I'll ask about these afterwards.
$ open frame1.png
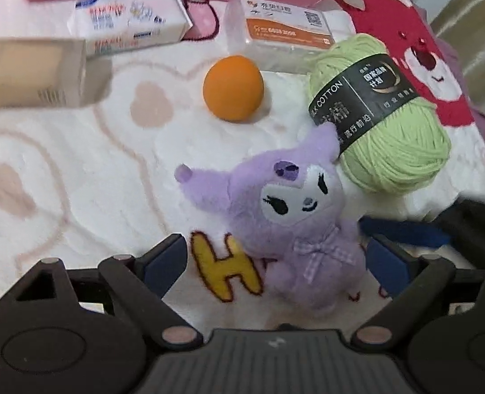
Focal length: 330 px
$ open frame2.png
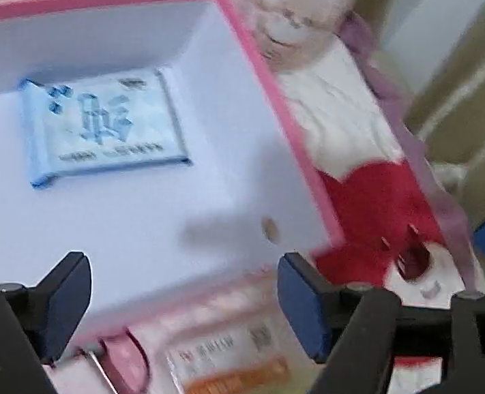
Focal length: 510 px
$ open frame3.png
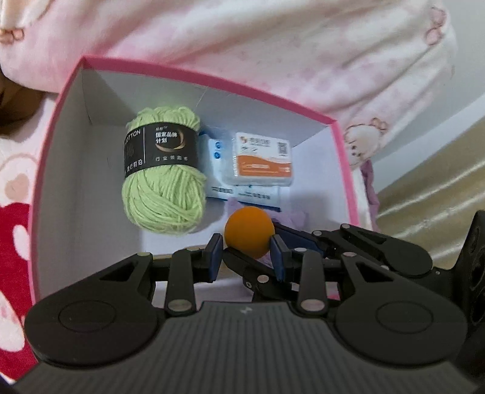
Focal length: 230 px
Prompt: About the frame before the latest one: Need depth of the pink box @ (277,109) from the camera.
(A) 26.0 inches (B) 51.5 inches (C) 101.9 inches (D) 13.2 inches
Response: D

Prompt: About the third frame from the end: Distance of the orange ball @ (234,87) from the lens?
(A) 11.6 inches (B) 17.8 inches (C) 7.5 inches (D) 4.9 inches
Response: C

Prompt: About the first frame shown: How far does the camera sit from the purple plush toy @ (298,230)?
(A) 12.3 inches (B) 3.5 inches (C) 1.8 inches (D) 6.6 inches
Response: D

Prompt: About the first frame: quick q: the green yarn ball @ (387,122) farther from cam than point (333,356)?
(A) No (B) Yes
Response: B

